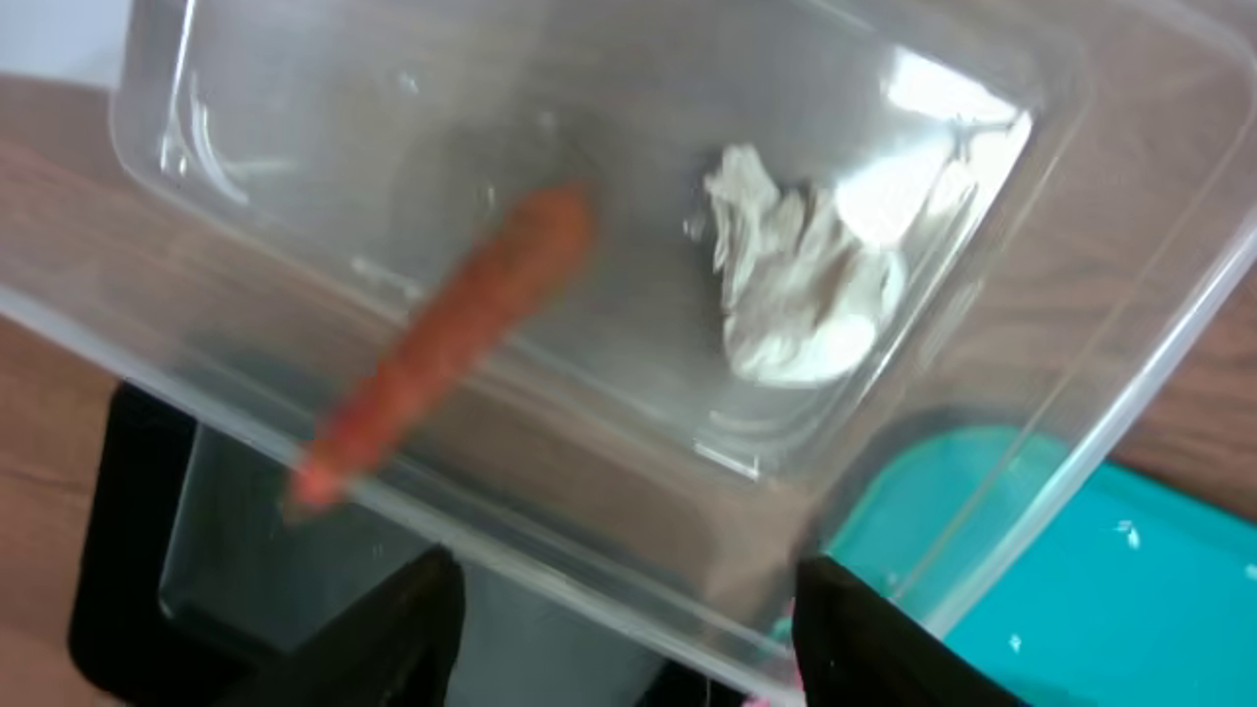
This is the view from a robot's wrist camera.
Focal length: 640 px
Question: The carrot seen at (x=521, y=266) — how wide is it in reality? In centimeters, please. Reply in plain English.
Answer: The estimated width of the carrot seen at (x=521, y=266) is 3.0 centimeters.

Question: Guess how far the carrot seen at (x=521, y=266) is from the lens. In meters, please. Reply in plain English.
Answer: Along the camera's viewing axis, the carrot seen at (x=521, y=266) is 0.251 meters out.

